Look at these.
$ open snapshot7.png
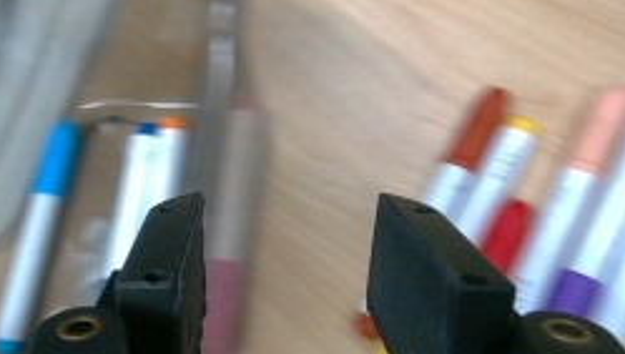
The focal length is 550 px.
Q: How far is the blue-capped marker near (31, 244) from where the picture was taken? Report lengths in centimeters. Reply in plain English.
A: In camera coordinates, the blue-capped marker near (31, 244) has a depth of 28.1 cm.
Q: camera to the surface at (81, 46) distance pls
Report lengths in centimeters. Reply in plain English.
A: Looking through the camera, the surface at (81, 46) is about 33.7 cm away.
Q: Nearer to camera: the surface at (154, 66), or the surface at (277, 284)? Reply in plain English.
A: Looking at the surface at (154, 66) and the surface at (277, 284), what sits nearer the lens is the surface at (277, 284).
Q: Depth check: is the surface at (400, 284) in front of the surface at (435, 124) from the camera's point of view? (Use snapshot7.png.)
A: Yes
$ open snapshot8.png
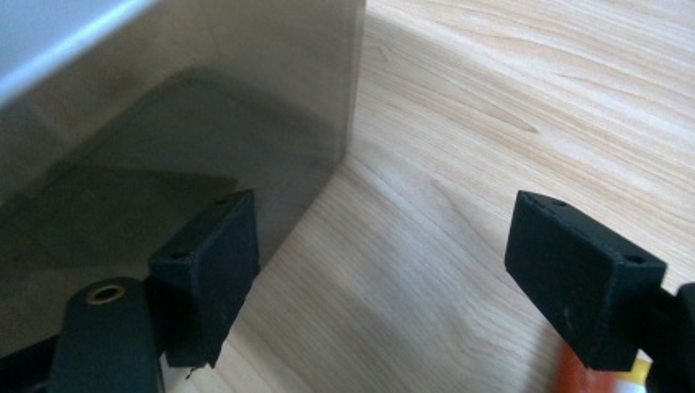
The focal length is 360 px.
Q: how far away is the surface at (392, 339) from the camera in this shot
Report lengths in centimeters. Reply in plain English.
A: From where the picture was taken, the surface at (392, 339) is about 13.2 cm away.
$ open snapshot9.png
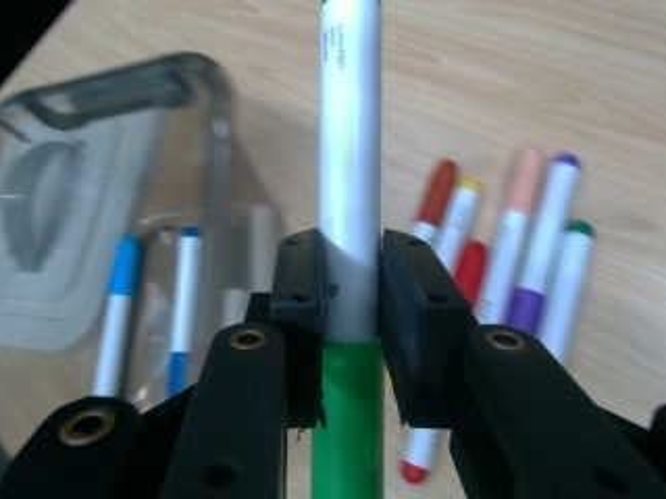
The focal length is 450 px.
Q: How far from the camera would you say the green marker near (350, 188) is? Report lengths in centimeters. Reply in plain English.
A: From where the picture was taken, the green marker near (350, 188) is about 9.7 cm away.
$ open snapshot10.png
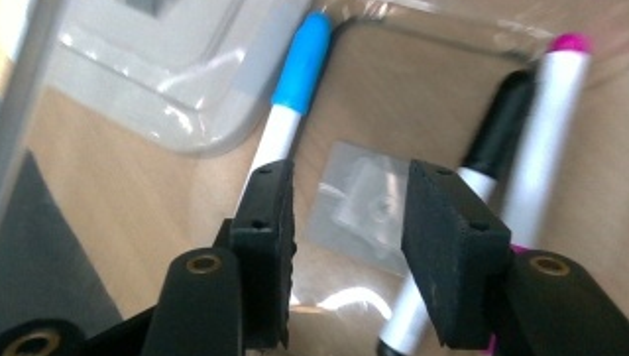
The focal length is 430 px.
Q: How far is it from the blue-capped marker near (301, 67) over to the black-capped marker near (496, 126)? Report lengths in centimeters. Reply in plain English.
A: The estimated distance from the black-capped marker near (496, 126) to the blue-capped marker near (301, 67) is 8.9 cm.
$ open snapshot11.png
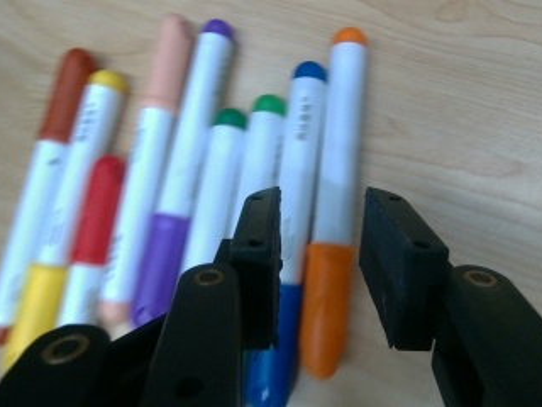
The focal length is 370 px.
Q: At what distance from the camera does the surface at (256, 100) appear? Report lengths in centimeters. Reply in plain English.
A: Relative to the camera, the surface at (256, 100) sits at a depth of 15.1 cm.
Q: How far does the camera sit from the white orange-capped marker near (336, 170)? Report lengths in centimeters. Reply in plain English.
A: Measured from the camera, the white orange-capped marker near (336, 170) is 13.8 cm away.
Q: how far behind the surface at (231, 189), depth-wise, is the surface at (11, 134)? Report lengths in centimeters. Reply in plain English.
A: The depth gap between the surface at (231, 189) and the farther surface at (11, 134) is 4.3 cm.
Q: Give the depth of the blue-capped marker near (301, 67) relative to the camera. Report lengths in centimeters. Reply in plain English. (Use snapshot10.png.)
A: The camera is separated from the blue-capped marker near (301, 67) by 19.8 cm.
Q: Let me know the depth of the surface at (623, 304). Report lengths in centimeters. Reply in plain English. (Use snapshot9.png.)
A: The depth of the surface at (623, 304) is 25.1 cm.
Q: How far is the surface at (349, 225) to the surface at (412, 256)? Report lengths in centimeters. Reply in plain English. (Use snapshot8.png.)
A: The 3D distance between the surface at (349, 225) and the surface at (412, 256) comes to 3.0 cm.
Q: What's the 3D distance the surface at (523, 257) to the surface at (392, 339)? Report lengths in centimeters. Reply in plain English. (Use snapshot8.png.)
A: The distance separating the surface at (523, 257) and the surface at (392, 339) is roughly 6.1 cm.
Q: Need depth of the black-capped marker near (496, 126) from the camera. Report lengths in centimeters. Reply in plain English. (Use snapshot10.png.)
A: The estimated depth of the black-capped marker near (496, 126) from the camera is 17.8 cm.
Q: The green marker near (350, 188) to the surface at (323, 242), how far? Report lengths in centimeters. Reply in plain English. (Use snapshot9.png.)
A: Measured point to point, the green marker near (350, 188) and the surface at (323, 242) are 1.3 cm apart.
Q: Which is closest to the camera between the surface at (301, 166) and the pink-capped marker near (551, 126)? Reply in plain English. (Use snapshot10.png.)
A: Depth-wise, of the surface at (301, 166) and the pink-capped marker near (551, 126), the nearer is the pink-capped marker near (551, 126).
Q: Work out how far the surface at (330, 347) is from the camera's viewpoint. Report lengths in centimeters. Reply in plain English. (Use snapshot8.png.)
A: Seen from the camera, the surface at (330, 347) lies at a depth of 13.1 cm.
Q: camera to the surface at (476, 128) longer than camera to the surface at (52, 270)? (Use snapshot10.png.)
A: No
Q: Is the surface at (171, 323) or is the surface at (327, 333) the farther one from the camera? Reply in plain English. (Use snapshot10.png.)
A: Given the surface at (171, 323) and the surface at (327, 333), the farther one from the lens is the surface at (327, 333).
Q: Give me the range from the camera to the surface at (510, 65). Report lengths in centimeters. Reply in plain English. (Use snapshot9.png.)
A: The distance between the lens and the surface at (510, 65) is 31.9 cm.
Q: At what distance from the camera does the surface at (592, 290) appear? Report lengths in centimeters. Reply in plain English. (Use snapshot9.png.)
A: Seen from the camera, the surface at (592, 290) lies at a depth of 25.7 cm.
